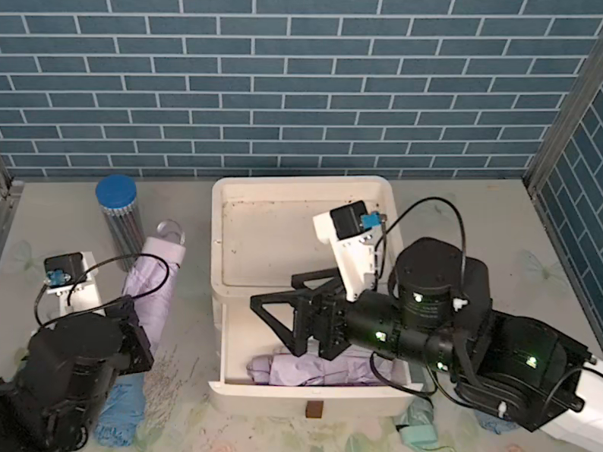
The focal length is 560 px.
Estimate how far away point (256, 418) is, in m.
0.90
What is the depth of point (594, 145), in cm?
108.0
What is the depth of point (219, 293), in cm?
75.8
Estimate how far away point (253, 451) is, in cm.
86.7
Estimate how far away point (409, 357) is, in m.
0.51
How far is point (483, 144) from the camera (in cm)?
120.7
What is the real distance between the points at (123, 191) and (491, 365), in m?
0.66
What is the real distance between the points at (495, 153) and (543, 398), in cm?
90.3
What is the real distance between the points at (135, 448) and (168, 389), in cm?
10.6
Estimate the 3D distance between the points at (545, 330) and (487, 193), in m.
0.83
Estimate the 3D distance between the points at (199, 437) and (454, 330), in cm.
53.9
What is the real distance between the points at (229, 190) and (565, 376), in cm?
52.1
